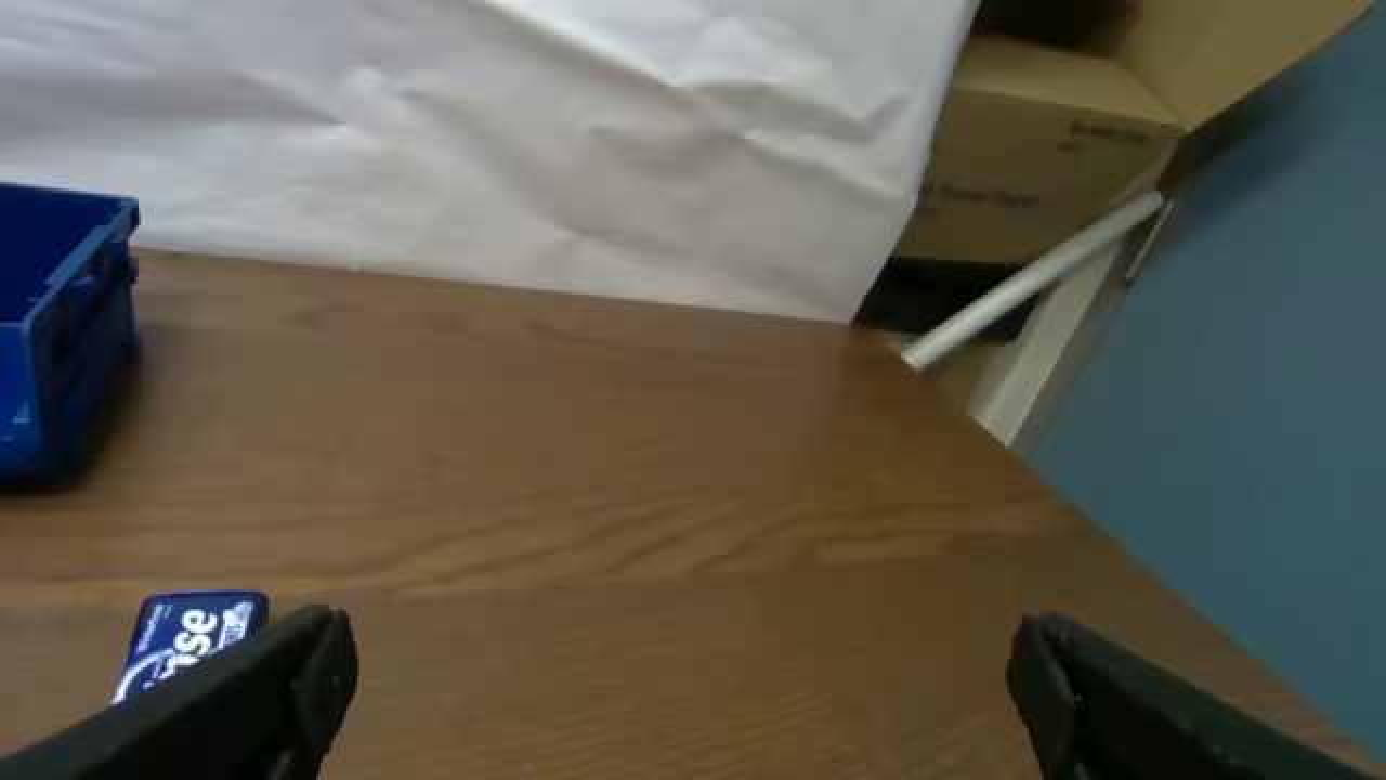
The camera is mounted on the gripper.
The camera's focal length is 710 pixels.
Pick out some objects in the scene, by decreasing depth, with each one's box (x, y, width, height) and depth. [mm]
white tube: [903, 191, 260, 179], 805 mm
cardboard box: [894, 0, 477, 264], 715 mm
white paper sheet: [0, 0, 975, 321], 624 mm
blue plastic bin: [0, 184, 139, 301], 305 mm
blue and white packet: [113, 592, 156, 112], 243 mm

